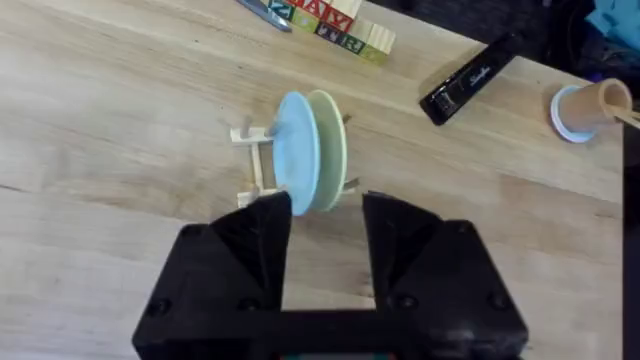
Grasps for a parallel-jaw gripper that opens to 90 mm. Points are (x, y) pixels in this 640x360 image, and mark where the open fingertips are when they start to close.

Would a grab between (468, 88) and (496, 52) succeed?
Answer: No

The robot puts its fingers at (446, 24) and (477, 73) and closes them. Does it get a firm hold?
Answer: No

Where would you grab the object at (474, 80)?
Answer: [[468, 56], [492, 86]]

